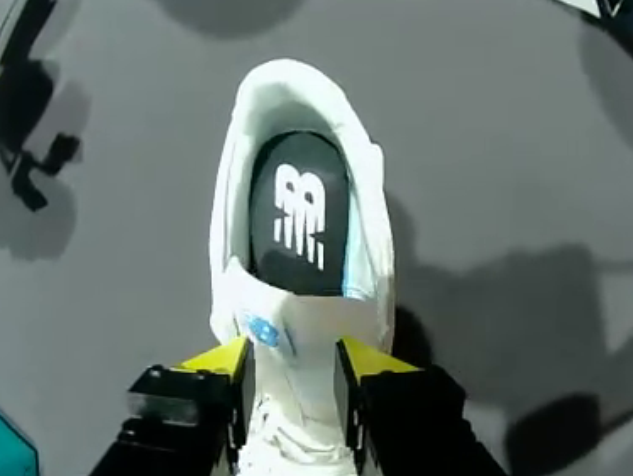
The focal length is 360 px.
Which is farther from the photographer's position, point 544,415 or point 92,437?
point 92,437

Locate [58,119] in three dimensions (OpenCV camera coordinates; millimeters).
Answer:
(-274, -119, 292)

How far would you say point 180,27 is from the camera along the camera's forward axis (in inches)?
11.27

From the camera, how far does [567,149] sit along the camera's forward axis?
23.2cm

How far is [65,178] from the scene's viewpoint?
28.0 centimetres

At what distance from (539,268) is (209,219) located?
0.25m

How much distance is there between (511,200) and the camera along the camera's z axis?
0.766ft

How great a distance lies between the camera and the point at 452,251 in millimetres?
235

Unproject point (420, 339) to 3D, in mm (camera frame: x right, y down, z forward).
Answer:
(70, 70, 230)

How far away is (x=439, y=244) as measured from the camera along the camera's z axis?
236 millimetres

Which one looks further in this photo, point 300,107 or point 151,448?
point 300,107

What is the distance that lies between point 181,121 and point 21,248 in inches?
8.82

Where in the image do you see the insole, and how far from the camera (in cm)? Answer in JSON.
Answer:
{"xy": [293, 212], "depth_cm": 21.0}

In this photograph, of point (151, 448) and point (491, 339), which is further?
point (491, 339)

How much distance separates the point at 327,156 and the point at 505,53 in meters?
0.19

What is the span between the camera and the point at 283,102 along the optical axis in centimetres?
15.8

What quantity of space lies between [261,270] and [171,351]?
0.354ft

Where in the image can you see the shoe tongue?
(269, 334)

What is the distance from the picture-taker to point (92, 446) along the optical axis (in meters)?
0.24
